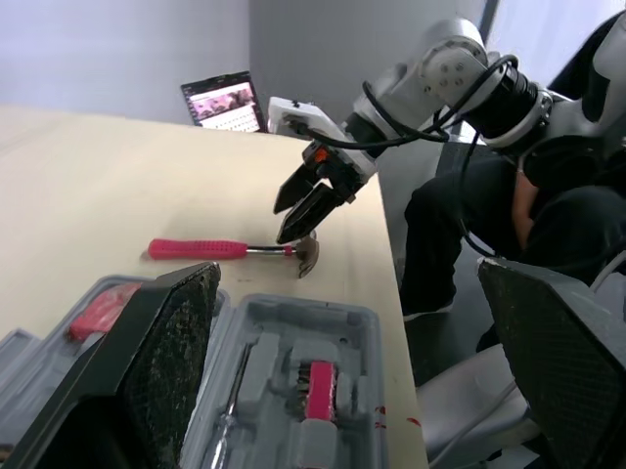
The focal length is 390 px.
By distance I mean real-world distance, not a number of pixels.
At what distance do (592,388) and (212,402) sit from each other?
233 millimetres

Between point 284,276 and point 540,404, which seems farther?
point 284,276

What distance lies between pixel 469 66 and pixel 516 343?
0.914ft

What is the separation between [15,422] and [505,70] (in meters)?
0.425

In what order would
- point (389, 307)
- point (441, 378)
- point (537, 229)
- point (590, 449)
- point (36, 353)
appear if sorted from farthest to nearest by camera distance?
point (537, 229) > point (441, 378) > point (389, 307) > point (36, 353) > point (590, 449)

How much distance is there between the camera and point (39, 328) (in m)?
0.304

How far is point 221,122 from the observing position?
1039 millimetres

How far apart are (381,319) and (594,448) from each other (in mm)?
280

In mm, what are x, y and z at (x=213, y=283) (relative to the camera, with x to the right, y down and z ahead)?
(-27, 13, 101)

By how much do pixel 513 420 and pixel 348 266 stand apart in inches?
8.63

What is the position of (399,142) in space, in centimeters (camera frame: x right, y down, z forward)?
(7.3, -8.3, 34.1)

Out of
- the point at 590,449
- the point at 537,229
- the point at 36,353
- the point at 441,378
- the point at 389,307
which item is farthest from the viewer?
the point at 537,229

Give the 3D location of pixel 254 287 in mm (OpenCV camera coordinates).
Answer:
(-59, 49, 367)

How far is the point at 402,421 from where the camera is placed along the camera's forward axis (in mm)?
262

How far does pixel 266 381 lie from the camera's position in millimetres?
268

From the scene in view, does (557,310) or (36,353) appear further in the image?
(36,353)

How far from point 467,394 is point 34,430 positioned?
0.429 m

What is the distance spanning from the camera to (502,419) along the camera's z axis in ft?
1.238

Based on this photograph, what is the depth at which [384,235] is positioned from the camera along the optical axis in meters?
0.455

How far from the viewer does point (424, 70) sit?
312mm

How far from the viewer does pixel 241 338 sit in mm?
297

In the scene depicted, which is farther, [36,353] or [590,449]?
[36,353]

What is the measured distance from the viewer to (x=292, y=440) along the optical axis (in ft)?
0.756
